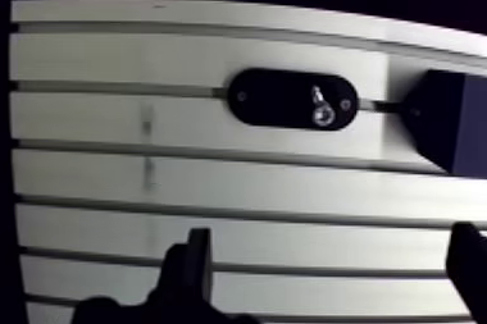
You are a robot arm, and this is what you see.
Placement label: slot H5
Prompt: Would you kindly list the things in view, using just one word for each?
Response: Panel, plate, block, gripper

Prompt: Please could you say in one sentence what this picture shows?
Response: It shows a gripper's view of a light grooved panel with a black rounded fitting and a dark block-shaped object on it.

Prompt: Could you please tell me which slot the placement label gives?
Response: Slot H5

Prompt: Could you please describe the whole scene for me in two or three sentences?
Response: A pale surface with horizontal grooves fills most of the view, and a black rounded plate with a shiny metal piece is set against it near the top. A dark, bluish block-like object is at the right edge. The dark fingers of a gripper reach in from the bottom left and the right.

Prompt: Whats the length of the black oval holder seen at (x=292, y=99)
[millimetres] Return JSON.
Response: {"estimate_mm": 106}

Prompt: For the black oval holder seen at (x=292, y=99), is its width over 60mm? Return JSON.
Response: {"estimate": false}

